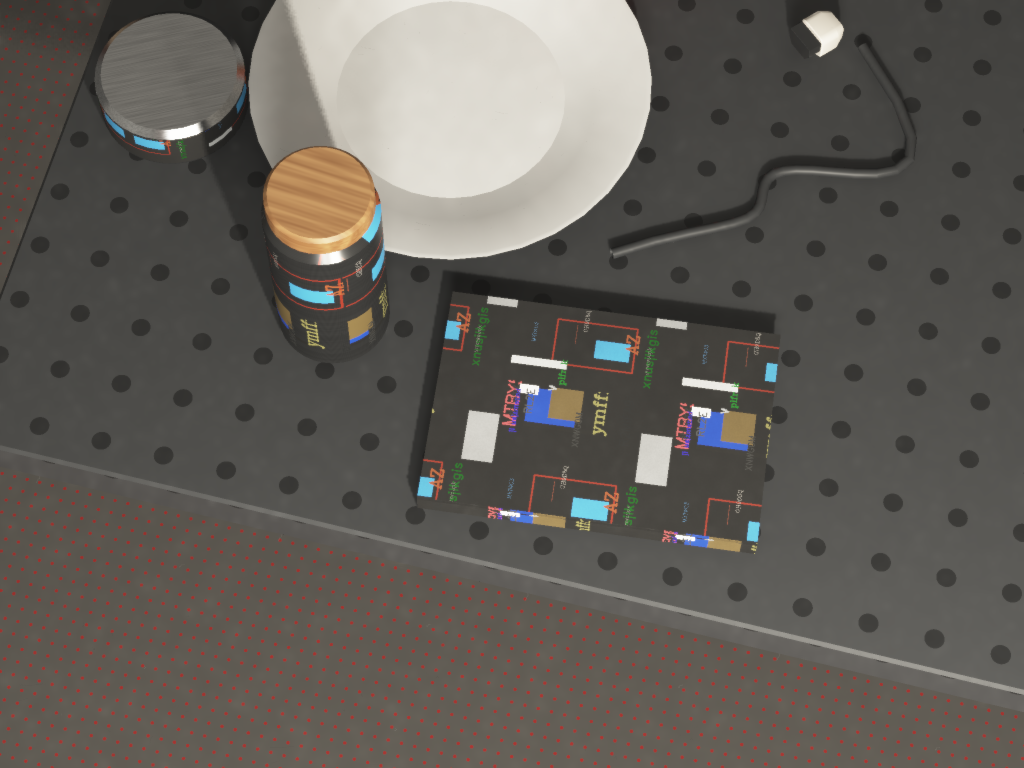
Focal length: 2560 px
How long is the book? Give it in feet. Answer: 0.6 feet
Tell me the width of the plug in the real world. Give it in feet. Answer: 0.1 feet
What's the distance between the book seen at x=601, y=422 and the plug seen at x=816, y=34? Give it in feet. Answer: 0.9 feet
Camera distance of the book? Give it in feet. Answer: 4.5 feet
